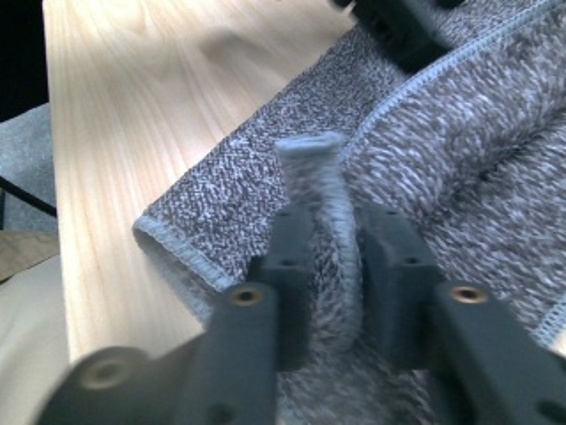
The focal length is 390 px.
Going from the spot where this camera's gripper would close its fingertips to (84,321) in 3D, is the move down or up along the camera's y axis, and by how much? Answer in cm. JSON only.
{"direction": "down", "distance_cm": 3.4}

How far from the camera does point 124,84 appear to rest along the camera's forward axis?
0.243 meters

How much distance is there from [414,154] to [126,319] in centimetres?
11.4

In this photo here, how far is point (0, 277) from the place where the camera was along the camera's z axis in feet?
0.821

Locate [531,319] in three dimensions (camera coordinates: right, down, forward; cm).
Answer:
(5.9, 2.6, 8.8)

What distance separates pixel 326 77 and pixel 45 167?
4.887 ft

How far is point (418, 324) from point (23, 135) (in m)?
1.849

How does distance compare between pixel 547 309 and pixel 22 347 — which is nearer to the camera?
pixel 547 309

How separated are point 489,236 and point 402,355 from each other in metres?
0.055

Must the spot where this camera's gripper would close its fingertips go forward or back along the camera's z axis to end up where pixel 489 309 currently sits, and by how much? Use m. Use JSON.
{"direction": "back", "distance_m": 0.049}

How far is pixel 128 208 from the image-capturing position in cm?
17.6

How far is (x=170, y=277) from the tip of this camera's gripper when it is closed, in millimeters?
63

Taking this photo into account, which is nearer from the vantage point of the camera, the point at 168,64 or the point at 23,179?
the point at 168,64

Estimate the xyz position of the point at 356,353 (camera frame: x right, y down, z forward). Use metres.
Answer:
(0.018, 0.034, 0.093)

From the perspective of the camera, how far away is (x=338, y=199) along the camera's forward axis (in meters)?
0.100

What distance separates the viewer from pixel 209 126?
0.197 m

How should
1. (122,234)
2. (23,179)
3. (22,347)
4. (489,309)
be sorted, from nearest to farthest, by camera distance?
(489,309), (122,234), (22,347), (23,179)

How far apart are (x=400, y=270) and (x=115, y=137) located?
0.607 ft

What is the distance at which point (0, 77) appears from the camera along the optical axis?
1.193 metres

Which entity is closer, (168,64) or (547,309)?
(547,309)

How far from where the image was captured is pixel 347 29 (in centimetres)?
22.0

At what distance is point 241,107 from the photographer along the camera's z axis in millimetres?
199

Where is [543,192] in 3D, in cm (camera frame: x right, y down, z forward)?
(8.2, -0.6, 11.6)

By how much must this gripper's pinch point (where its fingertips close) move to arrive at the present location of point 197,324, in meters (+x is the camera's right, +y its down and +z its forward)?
(-0.040, 0.028, 0.007)

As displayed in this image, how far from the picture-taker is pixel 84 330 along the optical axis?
144mm

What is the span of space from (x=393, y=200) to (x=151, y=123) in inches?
6.15

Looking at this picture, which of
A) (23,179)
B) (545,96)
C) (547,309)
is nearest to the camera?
(547,309)
